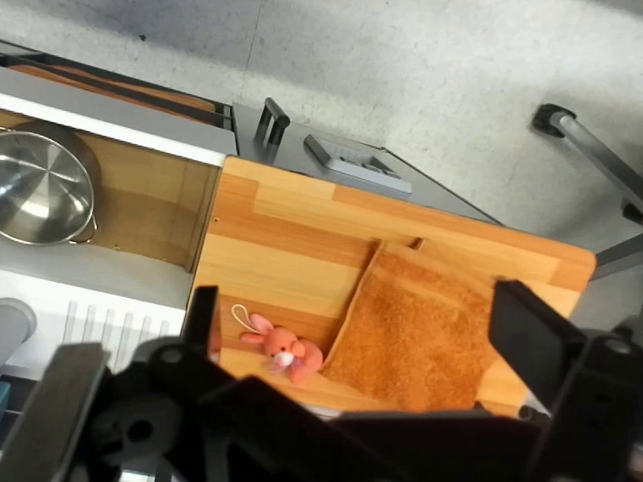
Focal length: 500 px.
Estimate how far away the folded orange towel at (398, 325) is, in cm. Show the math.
True size ≈ 16.7 cm
Opposite edges: (348, 304), (492, 364)
Size in pixels = √((492 − 348)² + (364 − 304)²) = 156 px
Distance from the camera = focal length × true size / size in pixels = 500 × 16.7 / 156 = 53.5 cm
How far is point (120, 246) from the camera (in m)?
0.59
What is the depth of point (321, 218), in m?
0.48
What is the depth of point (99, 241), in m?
0.58
